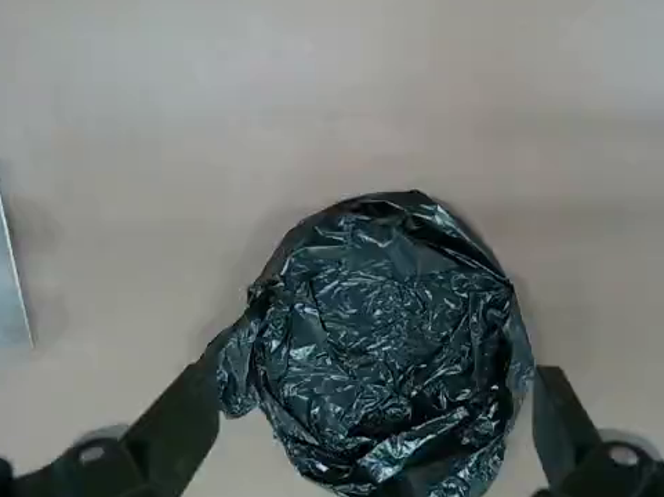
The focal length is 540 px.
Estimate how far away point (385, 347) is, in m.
0.619
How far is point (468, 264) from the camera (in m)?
0.579
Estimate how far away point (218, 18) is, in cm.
55.2
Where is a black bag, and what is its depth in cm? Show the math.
Pixel: (378, 345)
Edge pixels: (265, 267), (507, 432)
Span in the image = sqrt((507 - 265)^2 + (432 - 267)^2) = 293 px
Physical span: about 32.0 cm
Depth = focal length * physical span / span in the image = 540 * 32.0 / 293 = 59.0 cm
